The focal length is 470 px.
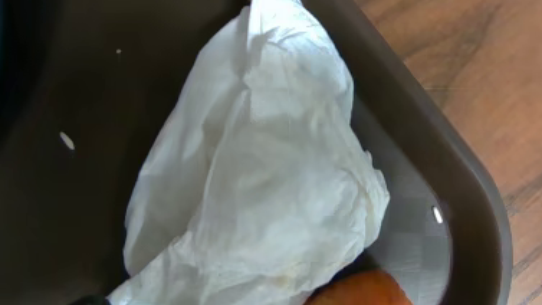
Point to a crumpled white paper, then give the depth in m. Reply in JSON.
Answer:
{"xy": [247, 196], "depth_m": 0.127}

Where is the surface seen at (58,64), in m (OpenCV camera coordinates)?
(-0.067, -0.028, 0.158)

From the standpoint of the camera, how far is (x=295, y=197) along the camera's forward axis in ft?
0.41

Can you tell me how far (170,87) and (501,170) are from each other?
0.12m

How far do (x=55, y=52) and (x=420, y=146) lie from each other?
0.12 m

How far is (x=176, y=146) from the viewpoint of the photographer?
14.4 cm

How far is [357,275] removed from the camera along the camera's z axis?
0.14m

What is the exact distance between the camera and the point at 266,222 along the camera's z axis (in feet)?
0.41

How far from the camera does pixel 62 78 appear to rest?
0.16 metres

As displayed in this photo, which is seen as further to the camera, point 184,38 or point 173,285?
point 184,38

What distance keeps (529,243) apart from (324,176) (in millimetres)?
88

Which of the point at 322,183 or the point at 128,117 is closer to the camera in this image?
the point at 322,183

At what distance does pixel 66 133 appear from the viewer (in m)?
0.16

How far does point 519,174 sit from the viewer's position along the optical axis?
6.22 inches

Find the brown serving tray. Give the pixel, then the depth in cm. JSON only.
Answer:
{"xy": [456, 203], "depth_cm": 14.9}

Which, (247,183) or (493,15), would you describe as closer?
(247,183)

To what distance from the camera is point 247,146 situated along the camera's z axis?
130mm

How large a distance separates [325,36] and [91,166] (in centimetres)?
8.4

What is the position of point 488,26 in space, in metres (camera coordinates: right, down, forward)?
(0.079, -0.046, 0.161)
